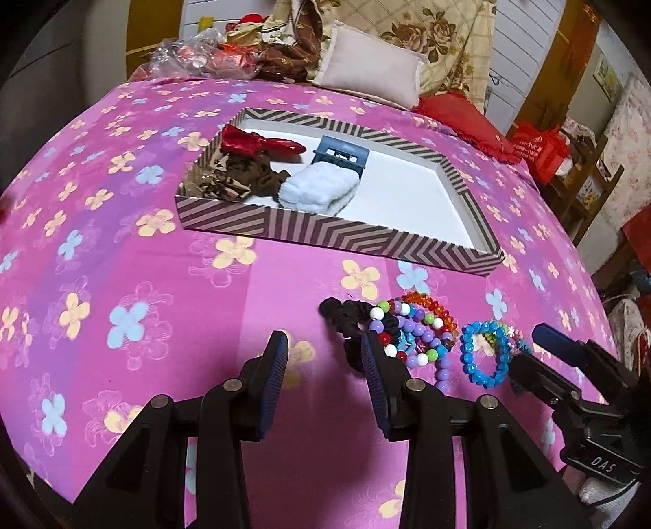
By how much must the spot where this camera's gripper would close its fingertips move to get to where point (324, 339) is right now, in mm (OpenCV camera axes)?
(-1, 12, 42)

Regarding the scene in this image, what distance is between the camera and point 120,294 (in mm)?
149

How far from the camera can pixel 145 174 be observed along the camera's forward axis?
0.23 metres

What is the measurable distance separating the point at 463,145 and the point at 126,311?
2.682 ft

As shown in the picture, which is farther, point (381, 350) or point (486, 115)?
point (486, 115)

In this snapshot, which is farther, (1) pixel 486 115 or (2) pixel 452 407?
(1) pixel 486 115

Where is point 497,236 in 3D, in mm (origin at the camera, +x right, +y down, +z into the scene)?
(269, -58, 322)

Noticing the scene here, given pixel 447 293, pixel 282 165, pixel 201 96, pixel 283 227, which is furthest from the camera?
pixel 201 96

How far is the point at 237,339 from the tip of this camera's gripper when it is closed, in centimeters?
6.7

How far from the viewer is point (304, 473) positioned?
0.381 feet

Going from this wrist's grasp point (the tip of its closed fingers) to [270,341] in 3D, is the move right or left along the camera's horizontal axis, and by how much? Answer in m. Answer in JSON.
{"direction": "left", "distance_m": 0.025}

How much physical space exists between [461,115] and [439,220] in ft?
2.22

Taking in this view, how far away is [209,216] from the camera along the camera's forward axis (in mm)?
185

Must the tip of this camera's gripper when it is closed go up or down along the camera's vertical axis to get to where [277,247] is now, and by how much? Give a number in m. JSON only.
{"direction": "up", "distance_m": 0.057}

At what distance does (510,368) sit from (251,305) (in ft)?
0.59

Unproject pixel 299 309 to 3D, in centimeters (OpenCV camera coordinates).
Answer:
(-1.9, 2.6, 18.3)

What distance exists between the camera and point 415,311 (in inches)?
7.63

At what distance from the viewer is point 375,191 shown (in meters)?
0.29

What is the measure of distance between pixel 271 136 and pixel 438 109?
2.323ft

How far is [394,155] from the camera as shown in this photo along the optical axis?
36.3cm

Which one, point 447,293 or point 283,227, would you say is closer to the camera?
point 283,227

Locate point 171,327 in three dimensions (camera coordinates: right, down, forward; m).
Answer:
(-0.108, 0.038, 0.149)

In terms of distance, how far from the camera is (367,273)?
0.709 feet

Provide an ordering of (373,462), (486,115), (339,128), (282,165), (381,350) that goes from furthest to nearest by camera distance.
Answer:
(486,115), (339,128), (282,165), (373,462), (381,350)

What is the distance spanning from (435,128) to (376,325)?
0.64 metres

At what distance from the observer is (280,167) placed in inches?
10.90
